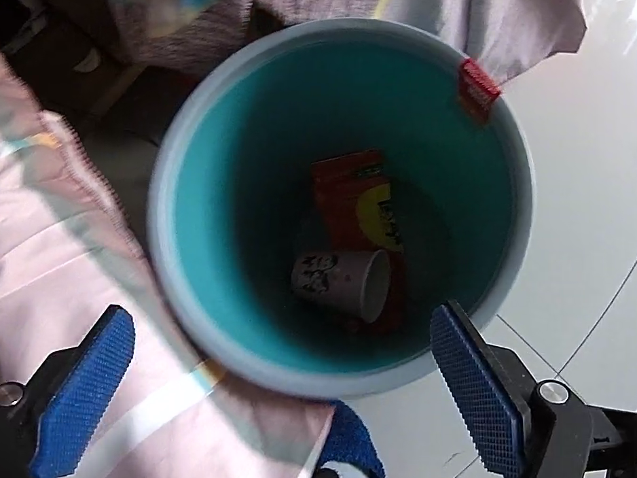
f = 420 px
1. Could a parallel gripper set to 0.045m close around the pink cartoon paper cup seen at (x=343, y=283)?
no
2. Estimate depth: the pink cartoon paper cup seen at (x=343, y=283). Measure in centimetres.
38.5cm
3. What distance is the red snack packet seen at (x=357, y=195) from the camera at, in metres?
0.439m
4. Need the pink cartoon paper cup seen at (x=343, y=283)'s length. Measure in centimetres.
9.8cm
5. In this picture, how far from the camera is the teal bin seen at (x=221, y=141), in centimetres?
31.2cm
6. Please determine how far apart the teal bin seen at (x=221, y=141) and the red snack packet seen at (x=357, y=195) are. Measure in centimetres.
18.3cm
